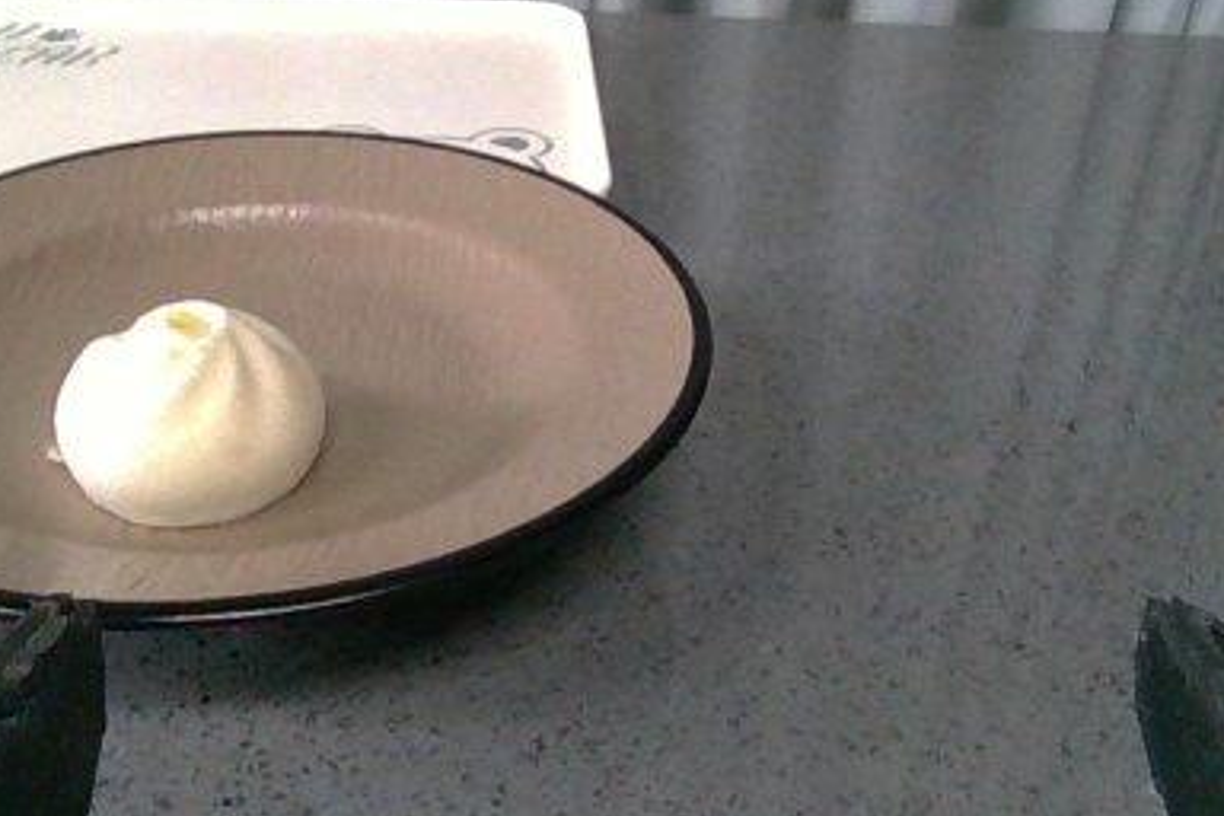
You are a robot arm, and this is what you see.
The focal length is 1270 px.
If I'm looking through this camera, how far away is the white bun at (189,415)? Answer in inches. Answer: Roughly 10.3 inches from the viewpoint.
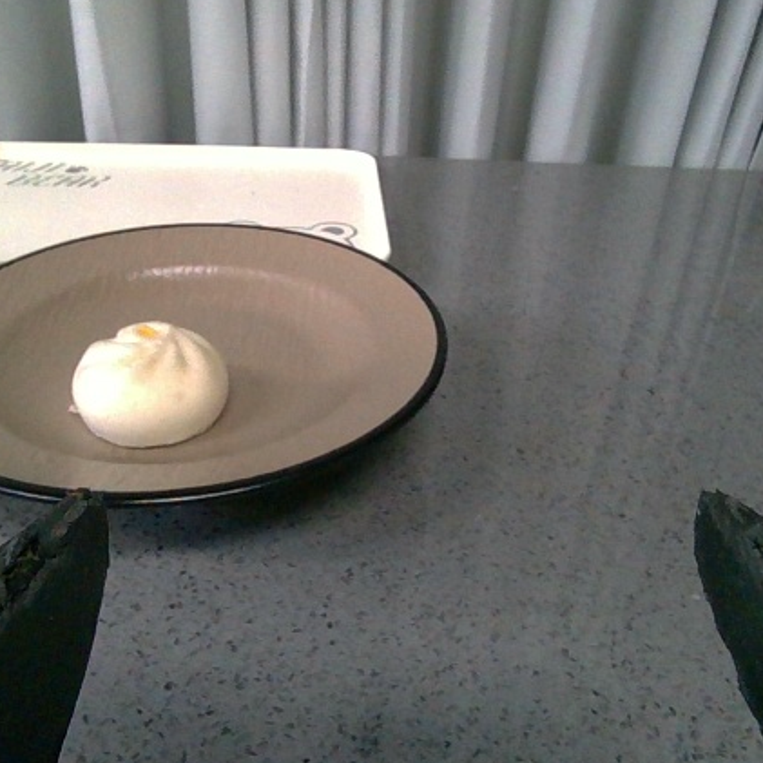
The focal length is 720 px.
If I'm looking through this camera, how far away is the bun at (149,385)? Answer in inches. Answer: Roughly 10.2 inches from the viewpoint.
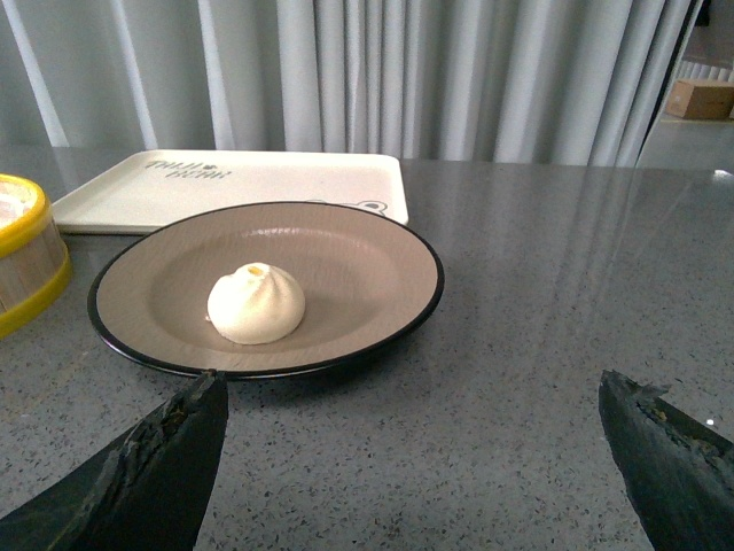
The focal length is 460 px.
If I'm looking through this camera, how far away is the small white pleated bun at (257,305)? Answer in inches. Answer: Roughly 10.2 inches from the viewpoint.
